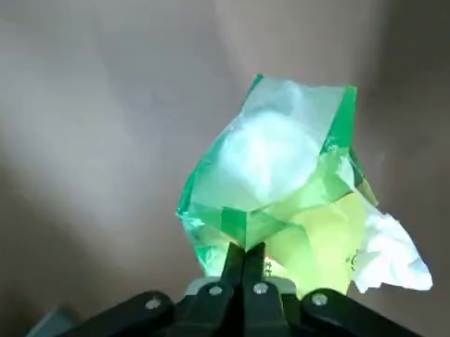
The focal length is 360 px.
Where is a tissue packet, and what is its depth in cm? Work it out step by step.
Pixel: (279, 181)
Endpoints: (191, 242), (363, 173)
Apparent size = √((363 - 191)² + (242 - 173)²) = 185 px
Physical size ≈ 8.1 cm
Distance = focal length · physical size / apparent size = 360 · 8.1 / 185 = 15.8 cm
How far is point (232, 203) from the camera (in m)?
0.145
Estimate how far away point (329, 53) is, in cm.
32.3
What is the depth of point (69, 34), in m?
0.352
